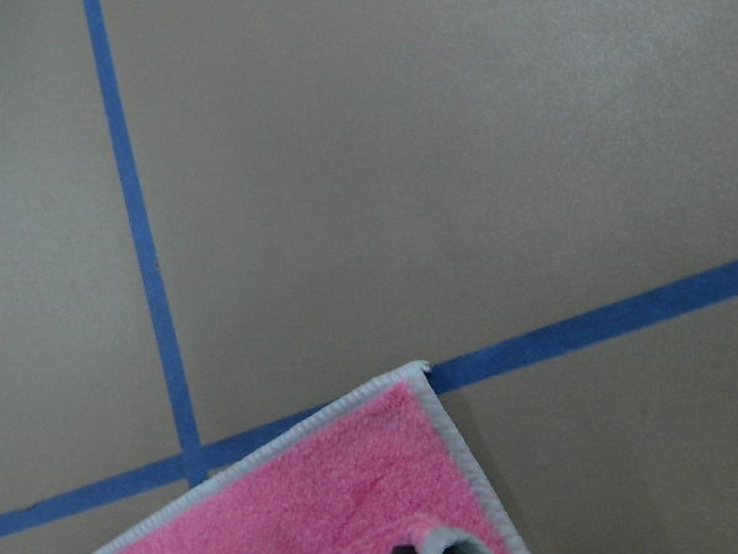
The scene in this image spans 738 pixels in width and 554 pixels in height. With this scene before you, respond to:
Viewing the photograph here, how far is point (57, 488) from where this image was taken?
24.9 cm

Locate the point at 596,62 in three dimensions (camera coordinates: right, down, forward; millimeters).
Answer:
(79, -74, 196)

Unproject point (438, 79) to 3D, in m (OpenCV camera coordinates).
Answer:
(0.027, -0.075, 0.215)

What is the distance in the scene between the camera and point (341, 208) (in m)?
0.221

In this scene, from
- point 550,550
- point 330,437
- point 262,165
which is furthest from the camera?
point 262,165

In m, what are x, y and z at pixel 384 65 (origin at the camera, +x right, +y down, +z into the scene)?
(0.006, -0.083, 0.224)

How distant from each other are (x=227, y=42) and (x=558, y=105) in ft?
0.479

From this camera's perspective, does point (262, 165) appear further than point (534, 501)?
Yes

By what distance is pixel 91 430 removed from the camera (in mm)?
247

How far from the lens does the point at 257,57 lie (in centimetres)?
24.5

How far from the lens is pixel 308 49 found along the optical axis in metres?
0.237

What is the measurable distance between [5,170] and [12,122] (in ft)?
0.084

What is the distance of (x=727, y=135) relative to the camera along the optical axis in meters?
0.178

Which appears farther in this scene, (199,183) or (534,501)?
(199,183)

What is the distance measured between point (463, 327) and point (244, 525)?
4.32 inches

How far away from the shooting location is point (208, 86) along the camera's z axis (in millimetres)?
252

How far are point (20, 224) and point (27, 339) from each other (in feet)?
0.191

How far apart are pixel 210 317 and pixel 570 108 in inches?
6.26

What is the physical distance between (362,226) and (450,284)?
41mm

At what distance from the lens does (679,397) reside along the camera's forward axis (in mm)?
173

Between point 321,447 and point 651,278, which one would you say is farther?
point 321,447

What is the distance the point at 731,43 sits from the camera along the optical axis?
182mm

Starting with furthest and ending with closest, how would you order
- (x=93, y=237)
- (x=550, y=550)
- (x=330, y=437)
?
1. (x=93, y=237)
2. (x=330, y=437)
3. (x=550, y=550)
